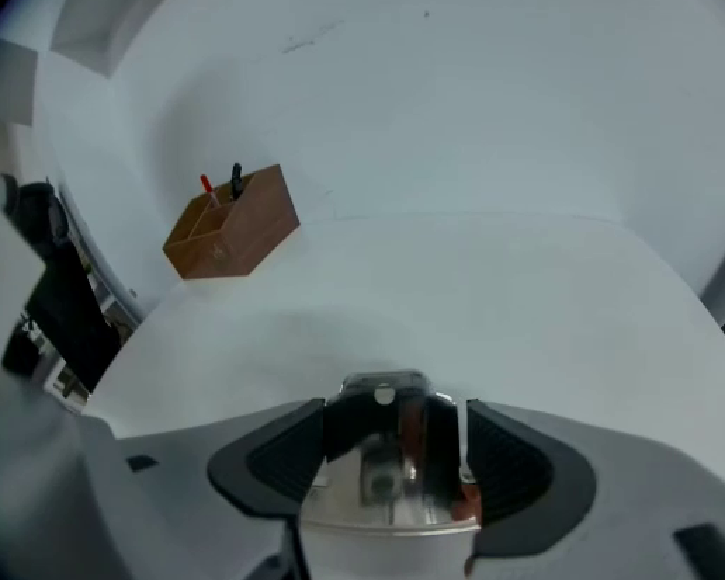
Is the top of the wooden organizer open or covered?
Open
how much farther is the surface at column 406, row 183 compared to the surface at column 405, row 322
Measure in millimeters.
106
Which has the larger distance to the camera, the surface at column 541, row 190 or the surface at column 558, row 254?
surface at column 541, row 190
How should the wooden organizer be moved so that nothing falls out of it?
Keep it level and lift it gently so the items inside don't tip out.
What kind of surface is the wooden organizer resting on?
It is resting on a plain white tabletop next to a white wall.
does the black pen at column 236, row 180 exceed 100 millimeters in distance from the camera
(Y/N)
Y
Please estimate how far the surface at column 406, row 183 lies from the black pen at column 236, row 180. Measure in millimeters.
245
